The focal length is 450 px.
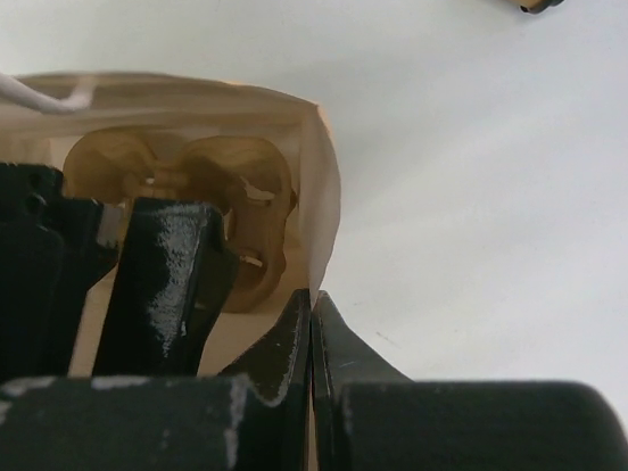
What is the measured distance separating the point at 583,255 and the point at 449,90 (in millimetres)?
239

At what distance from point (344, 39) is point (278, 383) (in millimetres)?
385

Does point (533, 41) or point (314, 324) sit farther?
point (533, 41)

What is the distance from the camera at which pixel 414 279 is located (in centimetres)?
44.9

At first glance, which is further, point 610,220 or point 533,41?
point 610,220

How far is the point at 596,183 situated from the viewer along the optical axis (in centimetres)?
47.3

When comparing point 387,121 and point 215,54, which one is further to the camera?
point 387,121

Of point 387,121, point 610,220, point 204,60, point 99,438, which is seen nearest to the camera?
point 99,438

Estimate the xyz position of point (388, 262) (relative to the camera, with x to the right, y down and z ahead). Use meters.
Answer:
(0.073, 0.026, 0.441)

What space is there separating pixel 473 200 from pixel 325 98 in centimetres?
18.0

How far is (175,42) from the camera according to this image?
37.4 centimetres

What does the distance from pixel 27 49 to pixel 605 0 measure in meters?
0.54

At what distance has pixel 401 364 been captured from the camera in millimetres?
463

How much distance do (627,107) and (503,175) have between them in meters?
0.16

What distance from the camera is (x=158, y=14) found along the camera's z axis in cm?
36.9

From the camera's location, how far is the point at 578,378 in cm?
51.4

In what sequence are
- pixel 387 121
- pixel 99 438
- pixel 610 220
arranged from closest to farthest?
pixel 99 438 → pixel 387 121 → pixel 610 220

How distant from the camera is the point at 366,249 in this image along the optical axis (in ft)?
1.43

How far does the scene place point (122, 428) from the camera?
0.101 ft

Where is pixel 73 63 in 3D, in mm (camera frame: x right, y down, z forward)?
(-198, -142, 363)

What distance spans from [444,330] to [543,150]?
21.1 cm

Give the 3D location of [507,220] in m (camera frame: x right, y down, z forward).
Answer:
(0.201, -0.017, 0.459)

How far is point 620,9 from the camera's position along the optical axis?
44.6 cm
